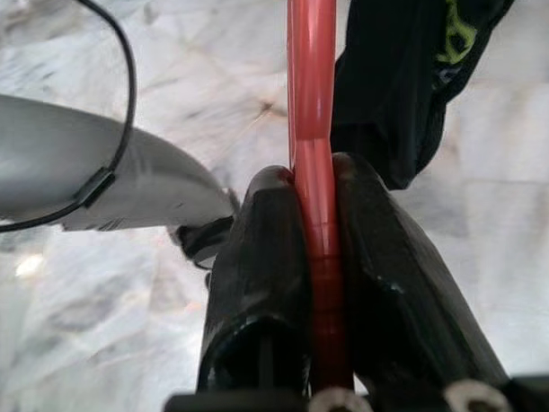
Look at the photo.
(1) What's the camera's distance to point <321, 300>?
Solution: 2.6 inches
(2) What's the depth of point <157, 291> in this frame?
Solution: 31.1 inches
(3) Tell me the distance between point <321, 300> and point <50, 308>.
Solution: 37.8 inches
